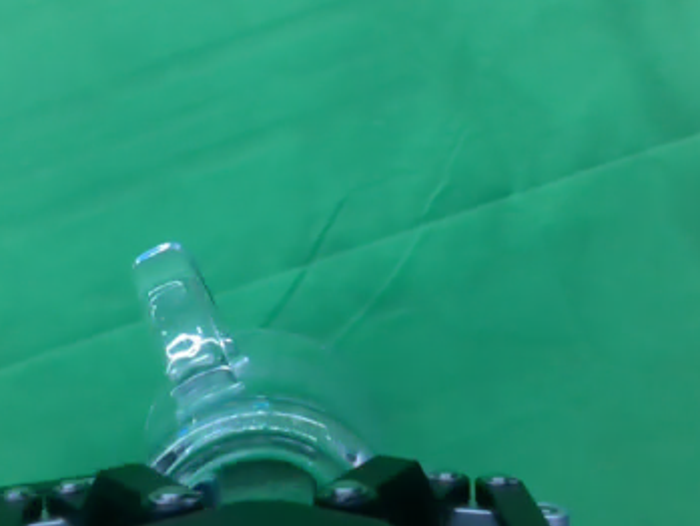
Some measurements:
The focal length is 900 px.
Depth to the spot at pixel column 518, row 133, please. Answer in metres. 0.370
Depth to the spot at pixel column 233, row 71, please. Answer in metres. 0.366
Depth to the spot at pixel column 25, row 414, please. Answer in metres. 0.364
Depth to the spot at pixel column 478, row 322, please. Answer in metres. 0.370
